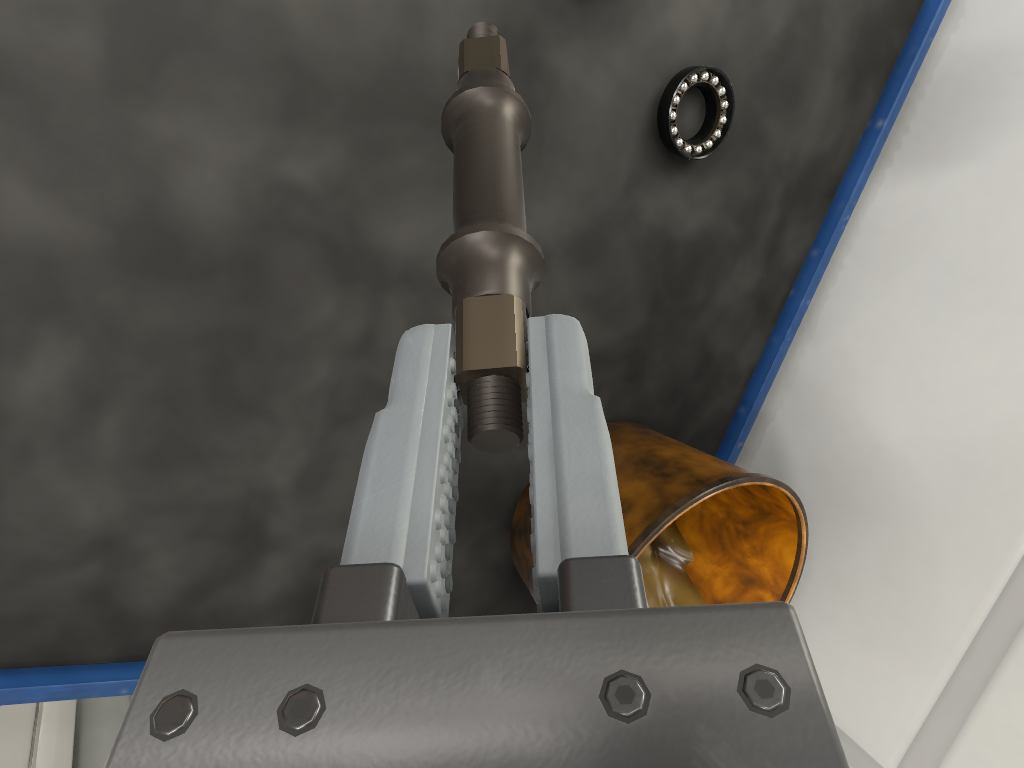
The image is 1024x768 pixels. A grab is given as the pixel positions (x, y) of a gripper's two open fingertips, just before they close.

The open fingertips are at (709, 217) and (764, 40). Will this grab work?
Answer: No

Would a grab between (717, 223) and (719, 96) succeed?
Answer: No

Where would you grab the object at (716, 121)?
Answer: [[680, 181], [699, 39]]

